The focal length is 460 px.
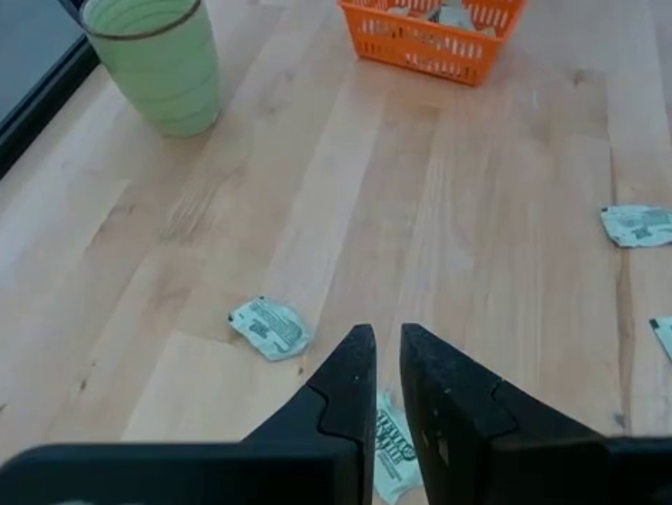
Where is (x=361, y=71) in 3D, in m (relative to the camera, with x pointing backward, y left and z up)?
(-0.435, -0.024, 0.170)

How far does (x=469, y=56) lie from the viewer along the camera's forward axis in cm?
38.5

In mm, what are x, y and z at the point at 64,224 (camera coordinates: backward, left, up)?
(-357, 210, 22)

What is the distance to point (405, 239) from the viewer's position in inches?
12.98

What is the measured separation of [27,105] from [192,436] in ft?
1.121

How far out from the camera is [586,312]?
29.1cm

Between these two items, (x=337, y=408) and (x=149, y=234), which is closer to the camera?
(x=337, y=408)

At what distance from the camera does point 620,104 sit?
0.391 m

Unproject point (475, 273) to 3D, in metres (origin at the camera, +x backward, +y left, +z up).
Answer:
(-0.311, -0.095, -0.015)

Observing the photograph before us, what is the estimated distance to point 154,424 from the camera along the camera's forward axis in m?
0.270

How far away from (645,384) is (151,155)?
0.395 m

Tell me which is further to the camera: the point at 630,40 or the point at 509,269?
the point at 630,40

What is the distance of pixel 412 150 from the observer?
14.83 inches

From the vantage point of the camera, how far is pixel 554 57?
0.431 metres

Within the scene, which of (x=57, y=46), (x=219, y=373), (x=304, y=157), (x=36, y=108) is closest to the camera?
(x=219, y=373)

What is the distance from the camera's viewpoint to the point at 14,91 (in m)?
1.911

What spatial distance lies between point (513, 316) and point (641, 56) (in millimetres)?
312

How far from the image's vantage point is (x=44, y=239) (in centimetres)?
35.1

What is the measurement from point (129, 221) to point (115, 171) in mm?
58

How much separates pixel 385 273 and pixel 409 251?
1.00 inches

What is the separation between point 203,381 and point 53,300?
0.131 metres

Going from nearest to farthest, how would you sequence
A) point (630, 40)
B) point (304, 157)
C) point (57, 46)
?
point (304, 157)
point (630, 40)
point (57, 46)
